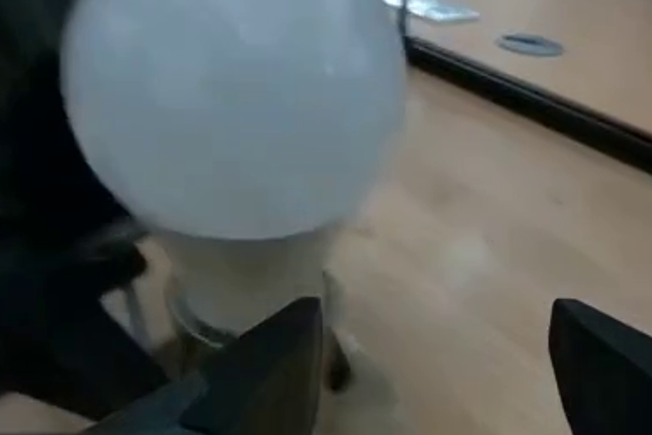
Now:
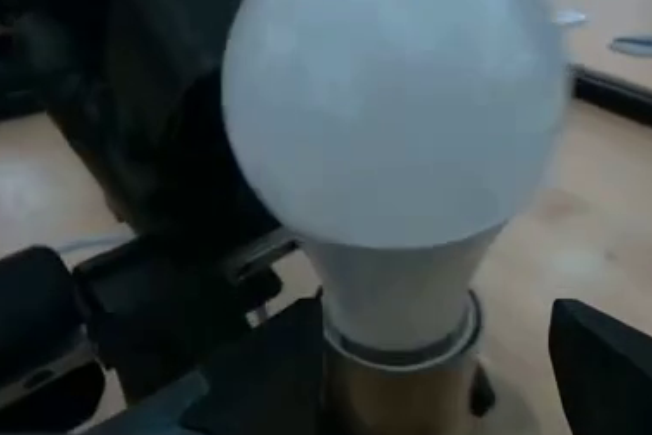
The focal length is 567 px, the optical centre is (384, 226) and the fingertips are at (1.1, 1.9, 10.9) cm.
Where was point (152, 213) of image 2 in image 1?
out of view
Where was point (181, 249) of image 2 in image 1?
[34, 230]
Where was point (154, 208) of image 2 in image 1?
[1, 187]
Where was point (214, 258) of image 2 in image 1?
[72, 238]
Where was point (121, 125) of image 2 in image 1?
out of view
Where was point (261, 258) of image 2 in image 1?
[123, 238]
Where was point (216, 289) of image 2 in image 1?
[70, 271]
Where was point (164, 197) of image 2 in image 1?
[12, 177]
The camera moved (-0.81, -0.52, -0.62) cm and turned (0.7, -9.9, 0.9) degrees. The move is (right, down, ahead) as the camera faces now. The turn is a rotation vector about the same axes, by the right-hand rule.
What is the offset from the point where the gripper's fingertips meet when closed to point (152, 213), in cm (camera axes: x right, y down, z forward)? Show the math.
In image 1: out of view, so can't triangulate
Depth ≈ 16.4 cm
Right of the camera = (x − centre x) × depth ÷ focal length = (152 − 384) × 16.4 ÷ 567 = -6.7 cm
Down from the camera = (y − centre y) × depth ÷ focal length = (213 − 226) × 16.4 ÷ 567 = -0.4 cm
From the fingertips = (right, down, depth) − fingertips = (-6.7, -0.4, 16.4) − (1.1, 1.9, 10.9) = (-7.8, -2.3, 5.5) cm
Would the fingertips close on that exact spot? no
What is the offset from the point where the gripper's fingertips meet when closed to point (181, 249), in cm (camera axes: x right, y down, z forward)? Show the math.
In image 1: (34, 230)
Lens distortion: too large to triangulate
Depth ≈ 16.0 cm
Right of the camera = (x − centre x) × depth ÷ focal length = (181 − 384) × 16.0 ÷ 567 = -5.7 cm
Down from the camera = (y − centre y) × depth ÷ focal length = (249 − 226) × 16.0 ÷ 567 = 0.6 cm
From the fingertips = (right, down, depth) − fingertips = (-5.7, 0.6, 16.0) − (1.1, 1.9, 10.9) = (-6.8, -1.3, 5.1) cm
Would the fingertips close on that exact spot? no
